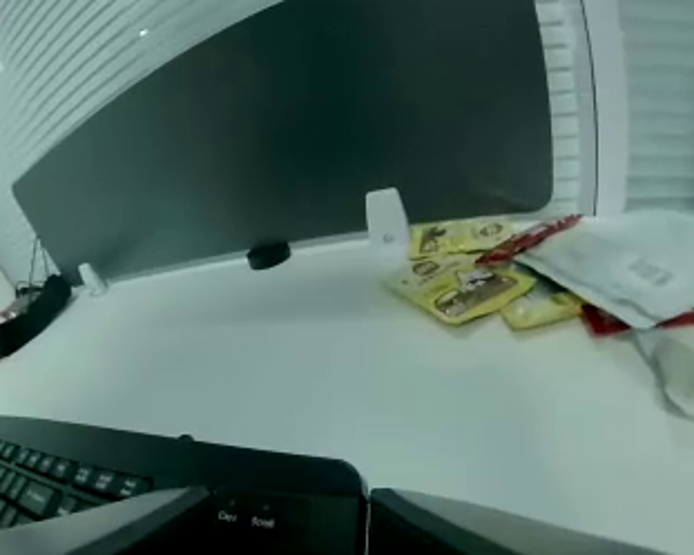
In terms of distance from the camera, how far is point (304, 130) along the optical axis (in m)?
0.318

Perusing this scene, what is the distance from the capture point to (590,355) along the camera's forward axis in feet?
0.560

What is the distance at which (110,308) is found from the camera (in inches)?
16.46

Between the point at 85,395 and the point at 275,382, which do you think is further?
the point at 85,395

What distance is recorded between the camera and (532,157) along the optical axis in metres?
0.287

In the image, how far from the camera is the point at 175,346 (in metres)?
0.289

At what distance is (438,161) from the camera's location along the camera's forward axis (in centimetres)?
30.8

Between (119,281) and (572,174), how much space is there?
64.2 cm

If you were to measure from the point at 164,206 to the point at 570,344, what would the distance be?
0.445m

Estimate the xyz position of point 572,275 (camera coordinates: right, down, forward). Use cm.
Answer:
(14.9, -0.5, 20.9)

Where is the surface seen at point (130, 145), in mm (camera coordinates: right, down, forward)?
(-260, -172, 359)

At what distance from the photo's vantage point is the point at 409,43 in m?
0.260

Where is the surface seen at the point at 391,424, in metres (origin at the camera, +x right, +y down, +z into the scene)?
(0.025, 0.078, 0.171)

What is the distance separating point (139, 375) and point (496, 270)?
31.6 centimetres

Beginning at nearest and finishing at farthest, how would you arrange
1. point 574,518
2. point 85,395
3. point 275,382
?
1. point 574,518
2. point 275,382
3. point 85,395

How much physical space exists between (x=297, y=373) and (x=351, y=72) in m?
0.257

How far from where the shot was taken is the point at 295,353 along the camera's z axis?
0.783 ft

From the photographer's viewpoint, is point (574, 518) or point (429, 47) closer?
point (574, 518)

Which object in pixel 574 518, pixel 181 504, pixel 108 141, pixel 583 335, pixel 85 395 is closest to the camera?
pixel 181 504

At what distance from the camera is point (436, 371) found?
19.5cm

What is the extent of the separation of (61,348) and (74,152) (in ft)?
0.920

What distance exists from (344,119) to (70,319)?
0.507 m

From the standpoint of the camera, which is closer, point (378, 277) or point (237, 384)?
point (237, 384)
